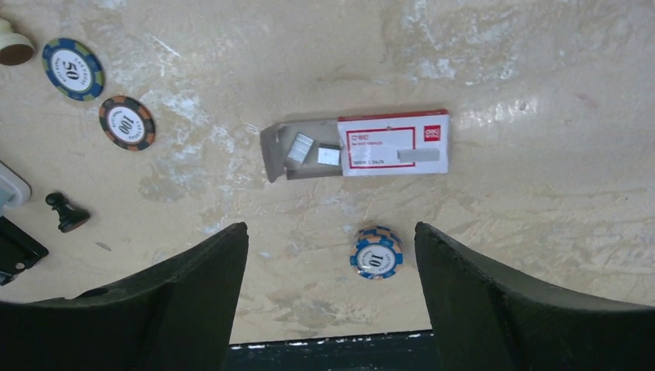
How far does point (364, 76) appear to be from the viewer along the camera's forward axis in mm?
205

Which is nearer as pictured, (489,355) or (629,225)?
(489,355)

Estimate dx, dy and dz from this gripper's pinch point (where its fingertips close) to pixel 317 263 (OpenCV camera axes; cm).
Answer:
(-1.1, 3.5, 13.4)

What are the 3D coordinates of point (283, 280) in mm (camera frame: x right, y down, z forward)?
(-45, 80, 296)

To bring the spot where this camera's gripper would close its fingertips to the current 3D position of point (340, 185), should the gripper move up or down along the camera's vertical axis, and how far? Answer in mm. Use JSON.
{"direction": "up", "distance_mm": 30}

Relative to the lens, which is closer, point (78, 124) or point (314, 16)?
point (314, 16)

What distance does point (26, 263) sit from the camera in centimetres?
29.8

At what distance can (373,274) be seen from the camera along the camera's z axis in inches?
10.19

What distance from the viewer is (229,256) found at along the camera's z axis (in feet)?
0.40

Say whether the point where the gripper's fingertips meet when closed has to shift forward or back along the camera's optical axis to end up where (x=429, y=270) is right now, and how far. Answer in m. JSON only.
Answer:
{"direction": "back", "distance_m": 0.019}

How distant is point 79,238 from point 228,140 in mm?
184

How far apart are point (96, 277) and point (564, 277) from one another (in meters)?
0.41

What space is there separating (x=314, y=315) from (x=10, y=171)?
0.28 m

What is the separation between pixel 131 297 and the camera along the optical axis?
69mm

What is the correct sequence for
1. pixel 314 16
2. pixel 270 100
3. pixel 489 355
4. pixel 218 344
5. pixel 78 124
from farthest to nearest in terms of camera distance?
pixel 78 124 → pixel 270 100 → pixel 314 16 → pixel 218 344 → pixel 489 355

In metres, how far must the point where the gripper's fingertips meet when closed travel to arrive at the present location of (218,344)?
0.06

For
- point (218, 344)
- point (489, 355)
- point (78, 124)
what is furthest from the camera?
point (78, 124)

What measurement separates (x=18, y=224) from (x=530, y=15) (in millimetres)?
425

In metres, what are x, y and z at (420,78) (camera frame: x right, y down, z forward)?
(0.053, -0.068, 0.202)

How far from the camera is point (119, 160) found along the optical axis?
0.25 m

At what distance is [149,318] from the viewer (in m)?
0.07

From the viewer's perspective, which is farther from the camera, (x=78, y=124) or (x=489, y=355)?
(x=78, y=124)

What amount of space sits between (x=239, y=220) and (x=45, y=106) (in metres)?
0.16

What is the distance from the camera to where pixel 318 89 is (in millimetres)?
212

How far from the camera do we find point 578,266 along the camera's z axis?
0.26 m

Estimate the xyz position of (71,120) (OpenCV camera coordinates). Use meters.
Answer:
(-0.191, -0.051, 0.242)

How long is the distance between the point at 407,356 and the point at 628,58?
0.29 metres
